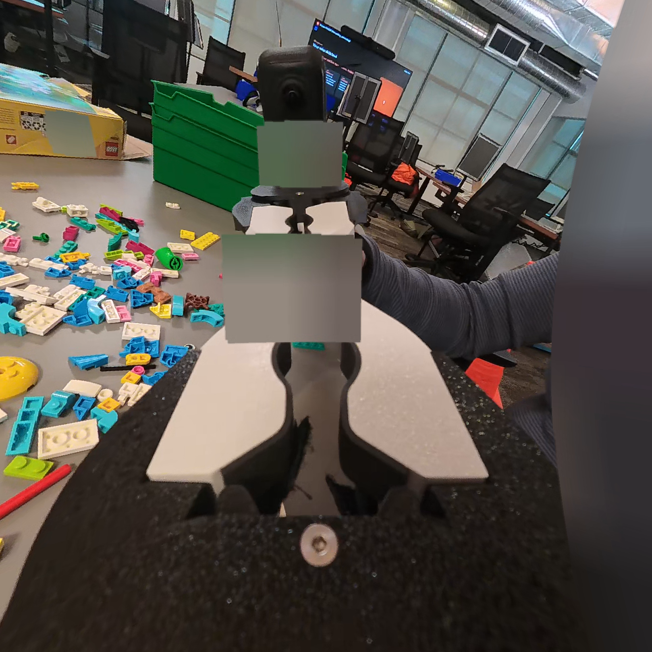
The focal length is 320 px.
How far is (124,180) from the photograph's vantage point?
0.447 m

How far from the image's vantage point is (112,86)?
1.884 metres

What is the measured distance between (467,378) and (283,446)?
2.00 inches

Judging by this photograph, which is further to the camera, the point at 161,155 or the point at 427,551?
the point at 161,155

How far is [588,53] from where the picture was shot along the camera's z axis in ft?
13.790

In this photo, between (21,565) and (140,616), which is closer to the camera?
(140,616)

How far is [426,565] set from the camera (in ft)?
0.160

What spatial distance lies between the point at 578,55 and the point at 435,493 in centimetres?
646.3

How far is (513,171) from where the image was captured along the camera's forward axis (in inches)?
104.49

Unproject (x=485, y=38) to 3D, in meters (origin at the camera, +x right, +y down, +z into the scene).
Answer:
(2.395, -4.358, 4.893)

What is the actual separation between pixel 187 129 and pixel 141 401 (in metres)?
0.489

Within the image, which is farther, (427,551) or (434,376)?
(434,376)

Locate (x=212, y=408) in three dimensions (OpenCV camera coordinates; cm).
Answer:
(-2.7, 1.9, 7.6)

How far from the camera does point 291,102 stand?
0.215 meters

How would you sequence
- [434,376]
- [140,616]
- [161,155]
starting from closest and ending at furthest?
[140,616]
[434,376]
[161,155]

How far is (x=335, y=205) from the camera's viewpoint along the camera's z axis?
0.682 feet

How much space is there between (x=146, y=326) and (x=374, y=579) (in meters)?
0.244

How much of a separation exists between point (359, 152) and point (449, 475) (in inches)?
172.98

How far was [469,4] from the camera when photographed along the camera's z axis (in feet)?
15.053

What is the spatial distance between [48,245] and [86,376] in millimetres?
163

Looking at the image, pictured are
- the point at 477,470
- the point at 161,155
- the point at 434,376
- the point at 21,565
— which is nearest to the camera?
the point at 477,470

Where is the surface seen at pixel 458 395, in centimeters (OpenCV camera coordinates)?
(3.3, 1.7, 8.2)

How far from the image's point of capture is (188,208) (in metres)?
0.457
